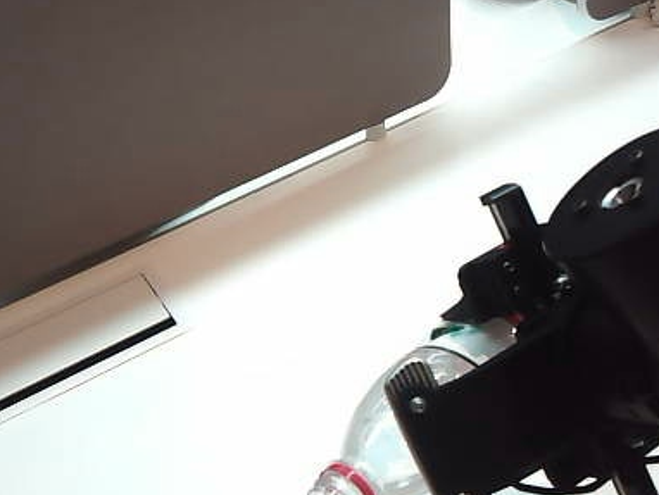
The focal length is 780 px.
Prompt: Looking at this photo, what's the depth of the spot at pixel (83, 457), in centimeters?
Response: 61.2 cm, roughly.

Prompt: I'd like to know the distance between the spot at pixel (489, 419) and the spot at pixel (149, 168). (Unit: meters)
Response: ~0.520 m

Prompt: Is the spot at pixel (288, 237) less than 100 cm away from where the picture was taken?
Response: Yes

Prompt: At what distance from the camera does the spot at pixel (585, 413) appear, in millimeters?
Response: Maybe 352 mm.

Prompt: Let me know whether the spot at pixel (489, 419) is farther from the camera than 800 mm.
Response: No

